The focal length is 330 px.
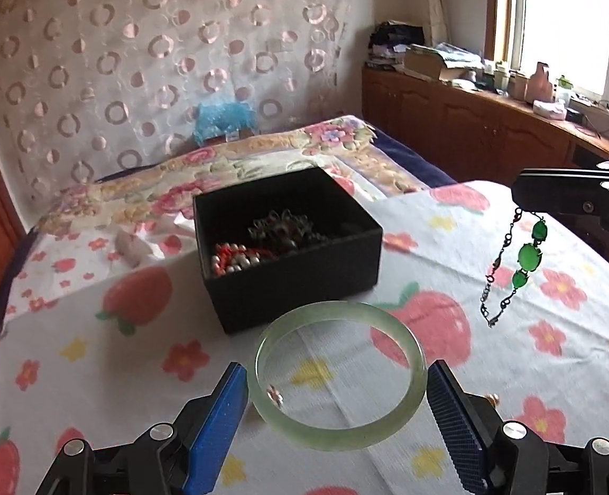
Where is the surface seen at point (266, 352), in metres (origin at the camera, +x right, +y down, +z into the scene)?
(-0.016, 0.042, 0.127)

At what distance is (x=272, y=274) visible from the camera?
0.690 feet

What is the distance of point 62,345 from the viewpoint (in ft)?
0.745

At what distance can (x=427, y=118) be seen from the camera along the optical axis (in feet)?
5.320

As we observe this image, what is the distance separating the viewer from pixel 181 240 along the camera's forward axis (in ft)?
2.622

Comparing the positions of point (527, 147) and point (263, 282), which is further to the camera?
point (527, 147)

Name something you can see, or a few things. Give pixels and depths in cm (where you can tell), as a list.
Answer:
- table (576, 390): 15.5 cm
- bangle (339, 423)
- box (285, 252)
- chain (523, 256)

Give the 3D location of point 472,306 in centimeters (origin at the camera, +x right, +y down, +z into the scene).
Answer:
(13.4, 4.5, 23.1)

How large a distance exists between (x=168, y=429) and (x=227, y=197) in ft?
0.822

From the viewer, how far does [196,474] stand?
0.062m

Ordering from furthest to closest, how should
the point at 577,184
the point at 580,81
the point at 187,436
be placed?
the point at 580,81 → the point at 577,184 → the point at 187,436

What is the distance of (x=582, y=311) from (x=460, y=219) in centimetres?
16.7

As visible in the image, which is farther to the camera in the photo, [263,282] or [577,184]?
[263,282]

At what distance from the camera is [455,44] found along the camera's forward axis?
1.629 metres

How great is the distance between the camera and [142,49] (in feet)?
4.722

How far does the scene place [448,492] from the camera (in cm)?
12.5

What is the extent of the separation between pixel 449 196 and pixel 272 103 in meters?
1.825

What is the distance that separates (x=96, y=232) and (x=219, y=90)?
4.260ft
